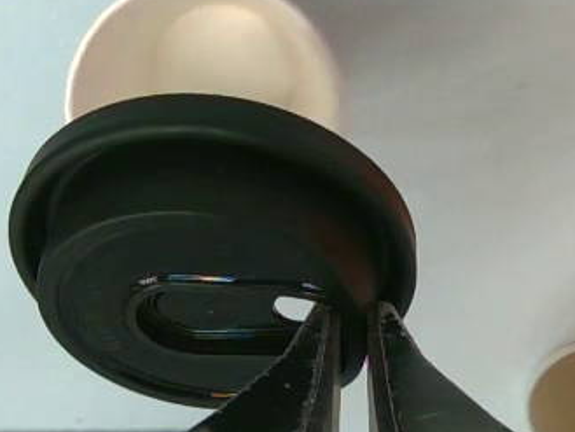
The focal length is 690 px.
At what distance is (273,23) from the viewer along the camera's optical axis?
292mm

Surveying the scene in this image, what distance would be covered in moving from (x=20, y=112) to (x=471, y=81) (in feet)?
0.66

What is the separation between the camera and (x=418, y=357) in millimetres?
104

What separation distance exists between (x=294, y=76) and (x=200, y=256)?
18.2cm

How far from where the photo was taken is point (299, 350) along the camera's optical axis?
0.354 feet

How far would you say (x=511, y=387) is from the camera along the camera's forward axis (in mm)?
367

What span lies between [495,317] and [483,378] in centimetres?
3.8

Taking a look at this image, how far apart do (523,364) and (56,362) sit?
24.5 cm

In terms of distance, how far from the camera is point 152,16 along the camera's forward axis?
0.27 metres

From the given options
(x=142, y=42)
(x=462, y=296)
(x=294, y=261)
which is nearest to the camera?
(x=294, y=261)

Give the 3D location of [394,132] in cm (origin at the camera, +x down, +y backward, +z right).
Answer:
(-3.9, -31.6, 5.0)

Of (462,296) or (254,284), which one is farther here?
(462,296)

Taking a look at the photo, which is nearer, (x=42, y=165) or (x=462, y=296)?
(x=42, y=165)

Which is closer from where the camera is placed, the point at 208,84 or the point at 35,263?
the point at 35,263

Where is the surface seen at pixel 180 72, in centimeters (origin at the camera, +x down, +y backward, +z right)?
(-6.1, -29.8, -4.5)

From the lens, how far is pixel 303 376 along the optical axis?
97mm

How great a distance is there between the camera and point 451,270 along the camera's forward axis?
13.42 inches

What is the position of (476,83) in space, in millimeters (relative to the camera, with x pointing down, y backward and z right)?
(-61, -308, 87)

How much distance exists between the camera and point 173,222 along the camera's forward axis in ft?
0.41

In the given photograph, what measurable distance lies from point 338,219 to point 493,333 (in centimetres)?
25.1

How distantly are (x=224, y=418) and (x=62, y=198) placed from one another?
0.07m

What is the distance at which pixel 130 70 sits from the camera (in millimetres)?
270

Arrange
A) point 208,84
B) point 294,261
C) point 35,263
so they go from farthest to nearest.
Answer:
point 208,84
point 35,263
point 294,261
